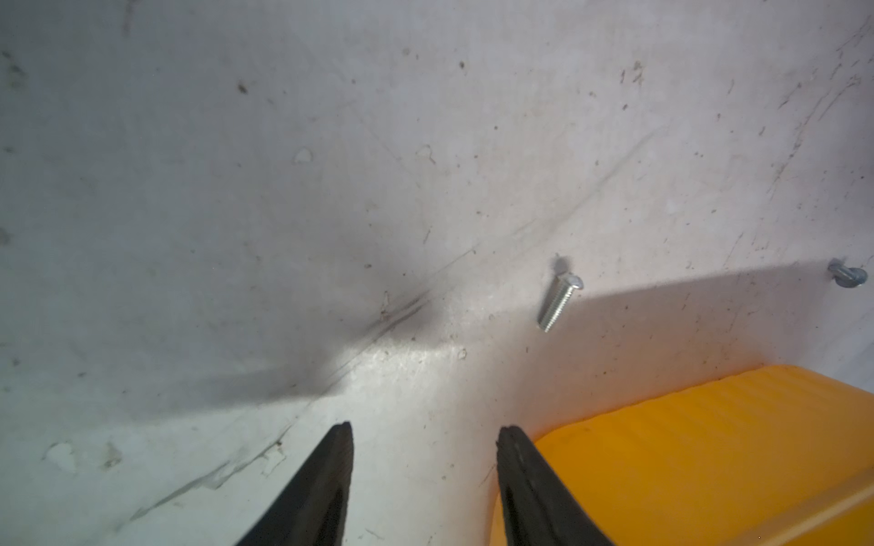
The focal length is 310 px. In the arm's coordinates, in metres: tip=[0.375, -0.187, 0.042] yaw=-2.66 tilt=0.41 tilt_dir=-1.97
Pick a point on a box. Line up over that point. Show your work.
Box: at (708, 449)
Spot straight below the gripper: (410, 398)
Error right in the image ≈ 0.123 m
Error up in the image ≈ -0.029 m
Image right, in the arm's axes = (cos(yaw), sin(yaw)) = (cos(-2.66), sin(-2.66)) = (-0.886, -0.463)
Image up, in the arm's axes = (-sin(yaw), cos(yaw)) = (0.463, -0.886)
Move = error right × image right + error up × image up = 0.123 × (-0.886, -0.463) + (-0.029) × (0.463, -0.886) = (-0.122, -0.031) m
New position = tip + move = (0.375, -0.187) + (-0.122, -0.031) = (0.253, -0.218) m
Length of the move = √((-0.122)² + (-0.031)²) = 0.126 m
Already lined up (within 0.02 m)? 0.126 ≥ 0.02, so no
